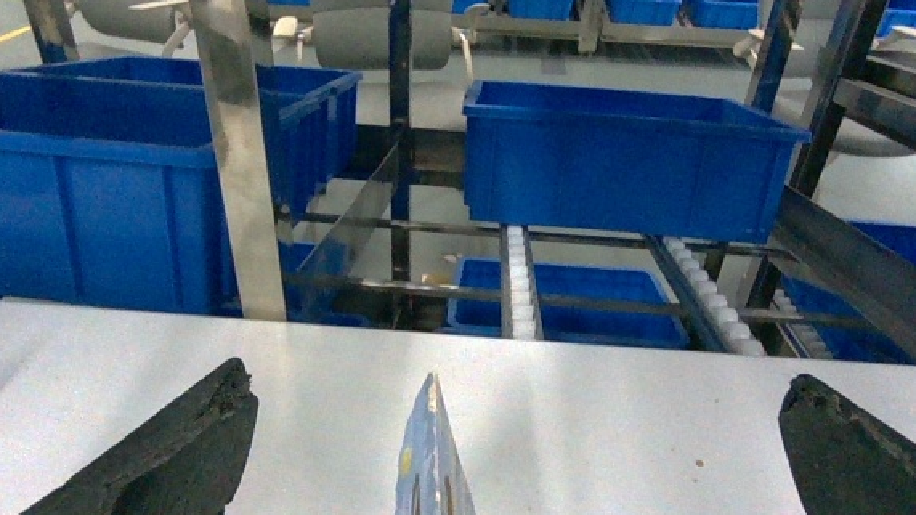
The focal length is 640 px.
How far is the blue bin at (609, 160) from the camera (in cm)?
87.9
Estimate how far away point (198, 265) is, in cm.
59.0
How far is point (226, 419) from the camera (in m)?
0.088
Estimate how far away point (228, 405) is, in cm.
8.7
